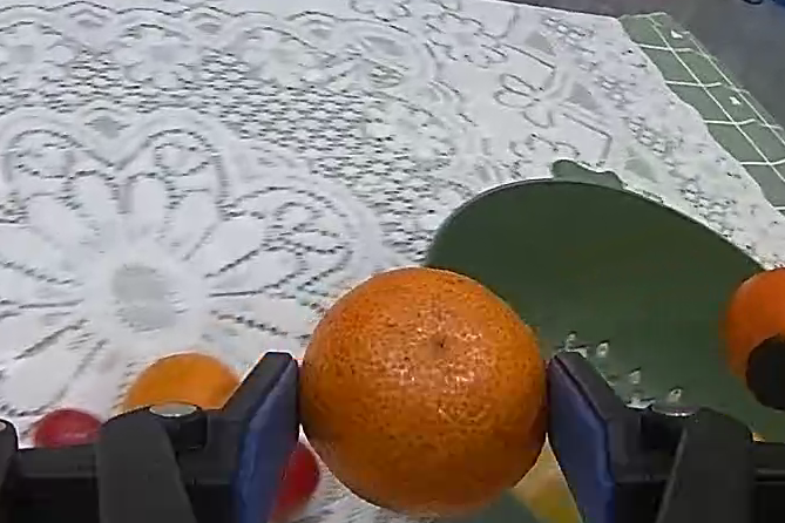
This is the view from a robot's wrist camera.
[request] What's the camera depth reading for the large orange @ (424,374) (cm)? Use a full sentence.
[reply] Relative to the camera, the large orange @ (424,374) sits at a depth of 13.6 cm.
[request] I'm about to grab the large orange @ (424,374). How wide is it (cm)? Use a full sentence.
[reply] The true width of the large orange @ (424,374) is 4.0 cm.
